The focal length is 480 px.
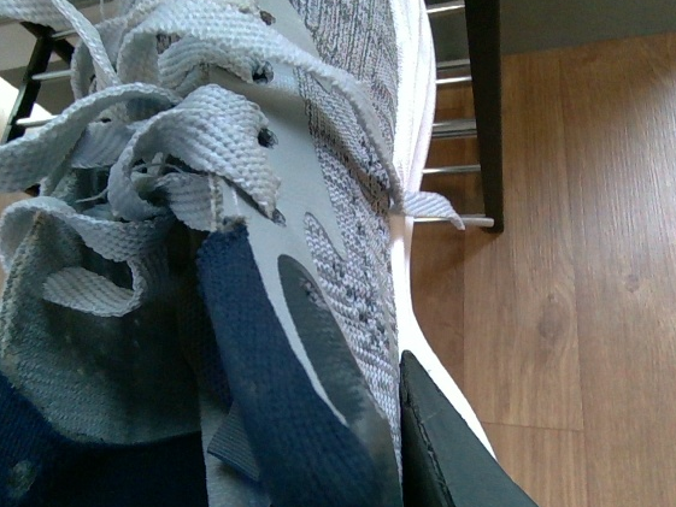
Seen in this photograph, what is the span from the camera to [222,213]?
66 millimetres

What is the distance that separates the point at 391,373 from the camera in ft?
0.26

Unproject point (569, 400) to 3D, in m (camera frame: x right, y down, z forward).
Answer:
(0.223, 0.142, 0.453)

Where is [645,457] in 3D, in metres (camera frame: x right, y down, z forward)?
(0.277, 0.184, 0.421)

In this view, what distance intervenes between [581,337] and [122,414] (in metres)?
0.47

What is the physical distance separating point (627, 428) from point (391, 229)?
0.45 meters

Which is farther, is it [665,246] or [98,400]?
[665,246]

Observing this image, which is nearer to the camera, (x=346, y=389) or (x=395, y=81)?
(x=346, y=389)

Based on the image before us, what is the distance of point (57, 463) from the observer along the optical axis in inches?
3.36

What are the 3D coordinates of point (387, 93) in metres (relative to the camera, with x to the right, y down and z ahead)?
(0.012, -0.040, 0.120)

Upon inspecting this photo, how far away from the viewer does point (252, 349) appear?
0.202 feet

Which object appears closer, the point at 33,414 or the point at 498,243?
the point at 33,414

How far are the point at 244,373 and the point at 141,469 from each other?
54mm

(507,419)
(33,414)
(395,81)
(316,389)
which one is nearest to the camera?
(316,389)

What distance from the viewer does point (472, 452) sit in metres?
0.07

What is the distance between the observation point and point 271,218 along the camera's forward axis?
7.0 cm

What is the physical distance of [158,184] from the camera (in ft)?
0.24

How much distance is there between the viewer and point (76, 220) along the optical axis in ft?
0.26

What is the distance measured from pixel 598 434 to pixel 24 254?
492 millimetres

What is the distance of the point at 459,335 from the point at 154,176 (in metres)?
0.47

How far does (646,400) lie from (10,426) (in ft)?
1.65

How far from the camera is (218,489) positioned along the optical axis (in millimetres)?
88

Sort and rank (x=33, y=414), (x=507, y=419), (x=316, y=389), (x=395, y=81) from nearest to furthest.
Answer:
1. (x=316, y=389)
2. (x=33, y=414)
3. (x=395, y=81)
4. (x=507, y=419)
